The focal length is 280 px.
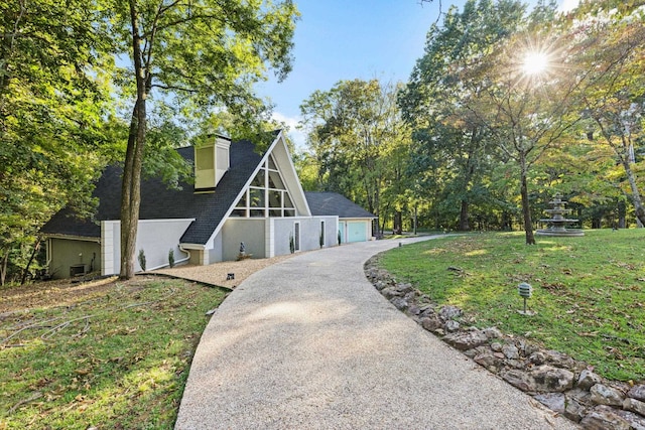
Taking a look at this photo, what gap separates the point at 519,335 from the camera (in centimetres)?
404

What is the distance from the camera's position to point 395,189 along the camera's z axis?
27828 mm

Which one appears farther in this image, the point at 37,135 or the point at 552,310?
the point at 37,135

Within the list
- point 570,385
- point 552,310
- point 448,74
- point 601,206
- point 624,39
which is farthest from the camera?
point 601,206

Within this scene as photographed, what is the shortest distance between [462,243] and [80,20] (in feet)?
51.8

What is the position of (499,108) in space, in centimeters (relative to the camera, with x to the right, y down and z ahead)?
(712, -430, 1146)

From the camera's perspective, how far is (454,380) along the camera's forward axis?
3254 mm

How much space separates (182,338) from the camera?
4602mm

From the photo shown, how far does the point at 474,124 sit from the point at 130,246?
15.0m

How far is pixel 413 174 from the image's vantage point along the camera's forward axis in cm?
2520

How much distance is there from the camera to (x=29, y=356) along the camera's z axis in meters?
4.16

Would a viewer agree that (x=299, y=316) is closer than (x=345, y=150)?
Yes

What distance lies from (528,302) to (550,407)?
274cm

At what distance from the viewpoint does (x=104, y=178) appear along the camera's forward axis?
1845 cm

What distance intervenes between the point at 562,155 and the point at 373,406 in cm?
1640

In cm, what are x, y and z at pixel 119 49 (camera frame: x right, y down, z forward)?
(-611, -497, 856)

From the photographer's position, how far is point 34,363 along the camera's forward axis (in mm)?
3969

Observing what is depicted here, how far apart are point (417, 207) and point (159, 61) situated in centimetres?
2702

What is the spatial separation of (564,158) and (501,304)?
13331mm

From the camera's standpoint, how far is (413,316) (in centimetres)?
519

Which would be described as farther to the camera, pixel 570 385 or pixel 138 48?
pixel 138 48

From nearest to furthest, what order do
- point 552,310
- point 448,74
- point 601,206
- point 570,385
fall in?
point 570,385 → point 552,310 → point 448,74 → point 601,206

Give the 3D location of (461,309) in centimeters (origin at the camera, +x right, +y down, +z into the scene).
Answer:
(246, 168, 504)
